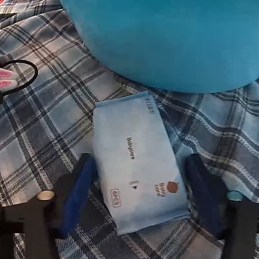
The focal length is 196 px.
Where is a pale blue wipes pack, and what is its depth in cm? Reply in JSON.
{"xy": [140, 165], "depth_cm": 10.4}
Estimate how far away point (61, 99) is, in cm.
16.1
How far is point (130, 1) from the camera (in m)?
0.08
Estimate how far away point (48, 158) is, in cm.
12.7
